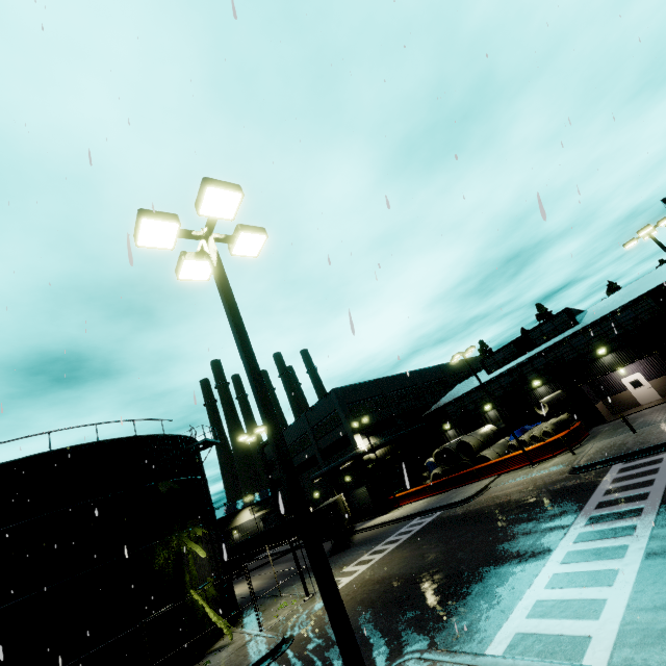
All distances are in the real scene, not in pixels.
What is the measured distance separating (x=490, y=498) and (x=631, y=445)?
28.4 feet

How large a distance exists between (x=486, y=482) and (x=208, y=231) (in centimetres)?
2892

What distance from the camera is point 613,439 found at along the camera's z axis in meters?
21.4

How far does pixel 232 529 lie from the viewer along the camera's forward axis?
227 ft

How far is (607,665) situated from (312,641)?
11.2 m

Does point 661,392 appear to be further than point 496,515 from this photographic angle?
Yes

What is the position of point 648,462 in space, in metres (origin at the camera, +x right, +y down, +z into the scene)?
(14.71, 6.03, 15.51)

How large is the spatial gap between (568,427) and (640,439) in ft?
36.2

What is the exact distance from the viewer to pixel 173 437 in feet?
75.9

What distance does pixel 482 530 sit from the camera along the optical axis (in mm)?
17062

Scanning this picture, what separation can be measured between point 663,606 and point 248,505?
257ft

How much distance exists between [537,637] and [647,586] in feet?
9.36

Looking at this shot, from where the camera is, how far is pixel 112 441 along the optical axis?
1952cm

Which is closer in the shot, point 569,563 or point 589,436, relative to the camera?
point 569,563

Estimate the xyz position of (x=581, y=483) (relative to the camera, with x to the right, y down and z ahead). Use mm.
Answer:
(12705, 7698, 17047)

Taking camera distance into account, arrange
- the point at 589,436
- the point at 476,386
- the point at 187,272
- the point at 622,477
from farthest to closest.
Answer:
the point at 476,386 → the point at 589,436 → the point at 622,477 → the point at 187,272

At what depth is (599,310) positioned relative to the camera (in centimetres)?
3231

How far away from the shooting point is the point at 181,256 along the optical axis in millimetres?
6816

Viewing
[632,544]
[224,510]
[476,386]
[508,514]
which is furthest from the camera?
[224,510]

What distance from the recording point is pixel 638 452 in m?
17.0

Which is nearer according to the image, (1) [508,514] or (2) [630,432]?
(1) [508,514]

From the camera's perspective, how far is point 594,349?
29297mm

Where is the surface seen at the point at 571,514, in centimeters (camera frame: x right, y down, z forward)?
(991, 754, 1382)
